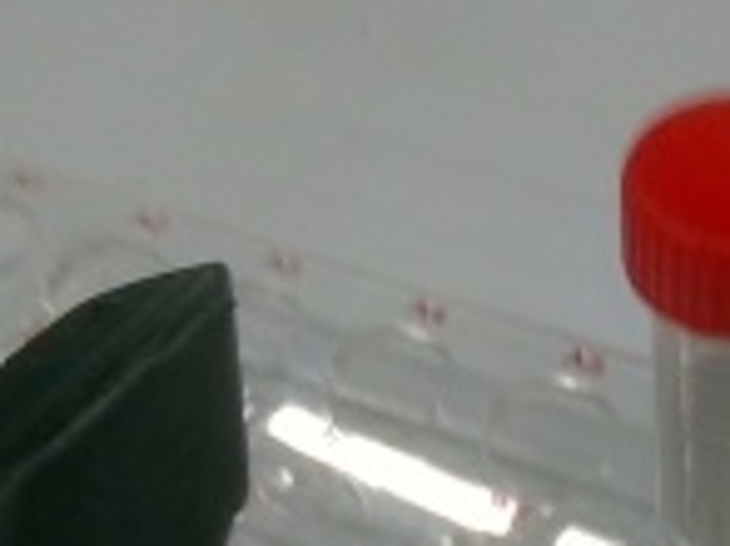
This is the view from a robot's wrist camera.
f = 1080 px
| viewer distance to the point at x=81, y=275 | 17 centimetres |
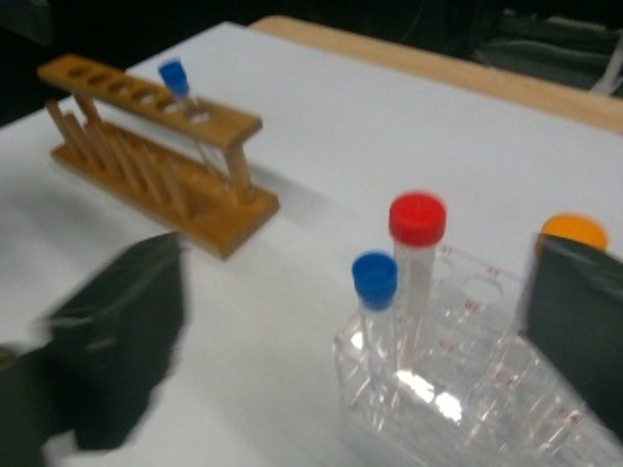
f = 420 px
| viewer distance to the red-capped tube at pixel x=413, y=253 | 16 centimetres |
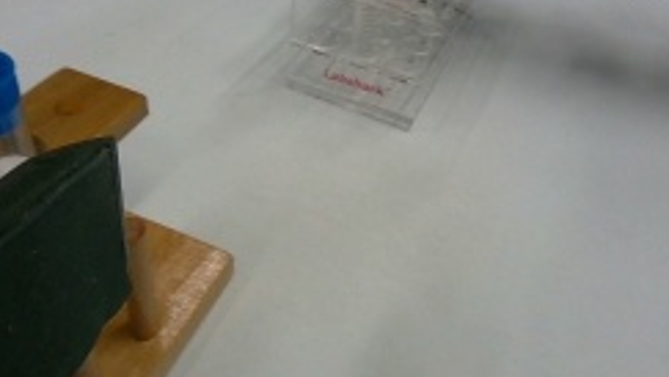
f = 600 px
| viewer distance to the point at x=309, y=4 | 43 centimetres |
